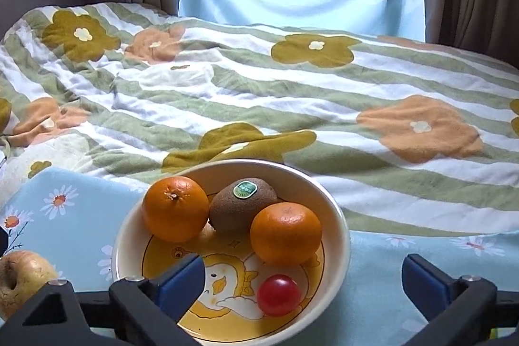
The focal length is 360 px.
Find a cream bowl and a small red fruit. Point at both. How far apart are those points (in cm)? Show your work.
Cream bowl: at (335, 263), depth: about 27.2 cm
Small red fruit: at (279, 294), depth: about 24.9 cm
Gap in the image plane: about 4.6 cm
Depth gap = 27.2 - 24.9 = 2.3 cm
Distance = sqrt(gap in the image plane^2 + depth gap^2) = sqrt(4.6^2 + 2.3^2) = 5.1 cm
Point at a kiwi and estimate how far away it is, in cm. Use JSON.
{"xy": [242, 199], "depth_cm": 30.6}
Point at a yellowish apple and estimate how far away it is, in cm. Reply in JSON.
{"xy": [21, 285], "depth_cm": 20.9}
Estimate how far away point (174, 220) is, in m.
0.287
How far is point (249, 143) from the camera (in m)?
0.703
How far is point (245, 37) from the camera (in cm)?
111.4
